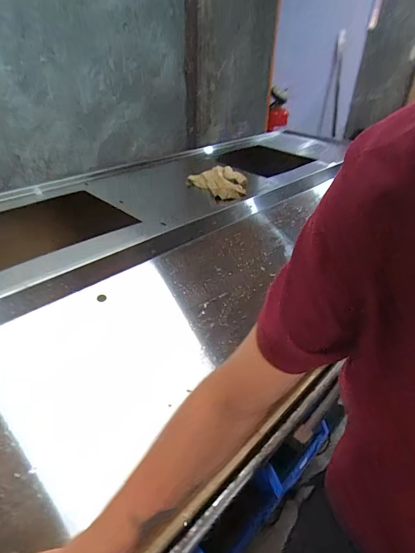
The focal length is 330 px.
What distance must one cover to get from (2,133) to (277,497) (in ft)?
5.009

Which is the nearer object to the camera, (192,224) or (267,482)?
(192,224)

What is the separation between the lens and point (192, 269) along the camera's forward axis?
0.736 metres

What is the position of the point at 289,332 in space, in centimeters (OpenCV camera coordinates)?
(6.9, 4.7, 27.8)

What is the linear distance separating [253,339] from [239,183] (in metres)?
0.651

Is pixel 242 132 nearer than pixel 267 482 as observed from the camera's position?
No

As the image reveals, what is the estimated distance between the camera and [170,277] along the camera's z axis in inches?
27.61

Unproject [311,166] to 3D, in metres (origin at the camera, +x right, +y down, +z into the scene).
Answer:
(0.371, -0.394, 1.192)

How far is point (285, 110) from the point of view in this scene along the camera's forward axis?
213.3 centimetres

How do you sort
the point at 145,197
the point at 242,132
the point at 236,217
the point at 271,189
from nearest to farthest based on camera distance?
the point at 236,217
the point at 271,189
the point at 145,197
the point at 242,132

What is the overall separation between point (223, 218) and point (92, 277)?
0.359 metres

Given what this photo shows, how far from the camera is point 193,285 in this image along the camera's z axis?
70.5cm

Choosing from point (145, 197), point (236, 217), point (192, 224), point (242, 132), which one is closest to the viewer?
point (192, 224)

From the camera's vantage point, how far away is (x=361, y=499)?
0.447 m

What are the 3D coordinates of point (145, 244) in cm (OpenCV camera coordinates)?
(-13.0, -6.8, 69.5)

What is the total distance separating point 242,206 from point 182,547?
28.00 inches

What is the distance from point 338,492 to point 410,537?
94 mm

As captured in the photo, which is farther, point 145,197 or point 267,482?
point 145,197

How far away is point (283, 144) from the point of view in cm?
157.6

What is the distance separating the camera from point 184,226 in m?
0.756

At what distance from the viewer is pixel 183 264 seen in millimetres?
740

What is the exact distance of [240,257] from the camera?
810mm

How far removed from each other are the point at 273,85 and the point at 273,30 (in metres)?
0.262
